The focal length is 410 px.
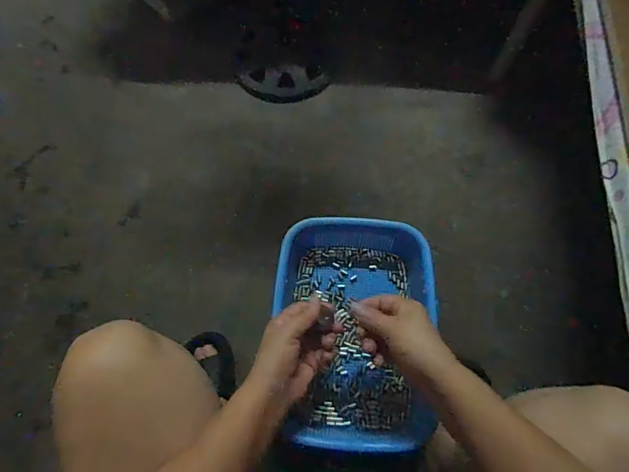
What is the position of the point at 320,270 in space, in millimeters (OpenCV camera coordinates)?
(9, 51, 618)

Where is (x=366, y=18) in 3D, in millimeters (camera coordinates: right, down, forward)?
(130, -539, 1004)

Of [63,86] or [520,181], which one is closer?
[520,181]

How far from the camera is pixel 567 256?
84.0 cm

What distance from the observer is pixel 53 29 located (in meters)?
1.124

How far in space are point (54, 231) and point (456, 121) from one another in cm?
103.5

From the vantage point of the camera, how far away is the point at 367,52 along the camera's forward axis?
1.051 meters

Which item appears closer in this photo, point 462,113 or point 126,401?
point 126,401

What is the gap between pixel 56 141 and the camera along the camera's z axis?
1045 mm

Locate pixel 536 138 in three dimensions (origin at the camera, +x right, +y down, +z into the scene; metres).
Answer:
(0.511, -0.224, 0.943)

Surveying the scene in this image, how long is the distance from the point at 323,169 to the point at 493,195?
411 mm

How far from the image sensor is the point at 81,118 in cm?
106.2

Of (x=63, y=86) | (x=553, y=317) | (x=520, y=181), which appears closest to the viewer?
(x=553, y=317)

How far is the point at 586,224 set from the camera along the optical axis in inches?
32.33

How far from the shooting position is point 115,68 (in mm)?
1107

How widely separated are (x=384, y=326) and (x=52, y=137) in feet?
3.338

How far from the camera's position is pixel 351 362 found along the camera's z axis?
0.568m

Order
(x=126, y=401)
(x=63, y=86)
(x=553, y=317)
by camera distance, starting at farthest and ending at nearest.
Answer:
(x=63, y=86) → (x=553, y=317) → (x=126, y=401)

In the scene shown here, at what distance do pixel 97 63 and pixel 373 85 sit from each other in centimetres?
75.3

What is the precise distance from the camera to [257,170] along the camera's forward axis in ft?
3.306

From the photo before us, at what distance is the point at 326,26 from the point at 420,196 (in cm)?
48.0

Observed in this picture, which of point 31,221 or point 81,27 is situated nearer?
point 31,221

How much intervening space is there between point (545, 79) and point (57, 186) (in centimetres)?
119.3
